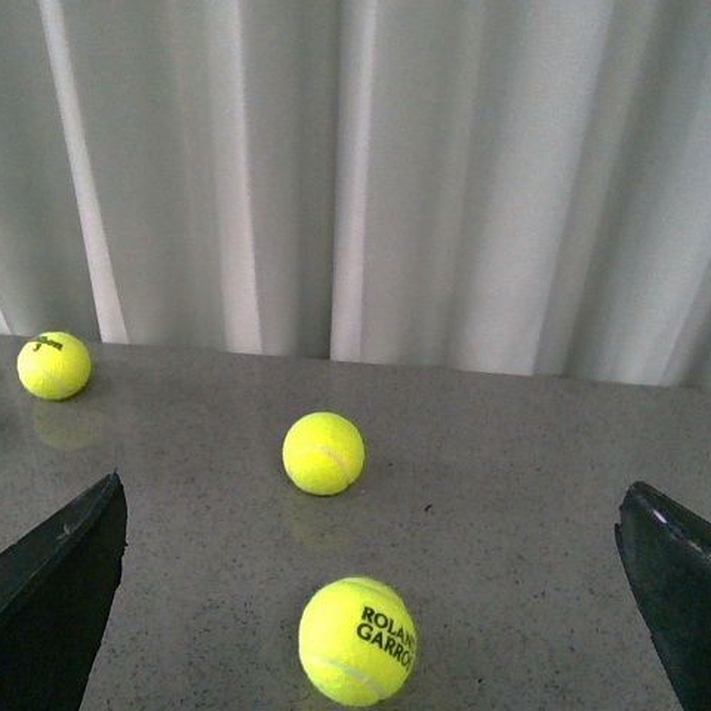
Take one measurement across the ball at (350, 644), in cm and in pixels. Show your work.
True size ≈ 6.4 cm
Opposite edges: (302, 665), (411, 618)
Apparent size = √((411 - 302)² + (665 - 618)²) = 119 px
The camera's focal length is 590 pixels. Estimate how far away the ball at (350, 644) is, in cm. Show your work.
Depth = focal length · true size / apparent size = 590 · 6.4 / 119 = 31.7 cm
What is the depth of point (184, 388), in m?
0.63
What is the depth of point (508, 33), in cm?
51.3
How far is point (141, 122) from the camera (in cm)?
59.4
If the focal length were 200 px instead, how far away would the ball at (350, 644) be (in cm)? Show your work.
Depth = focal length · true size / apparent size = 200 · 6.4 / 119 = 10.8 cm
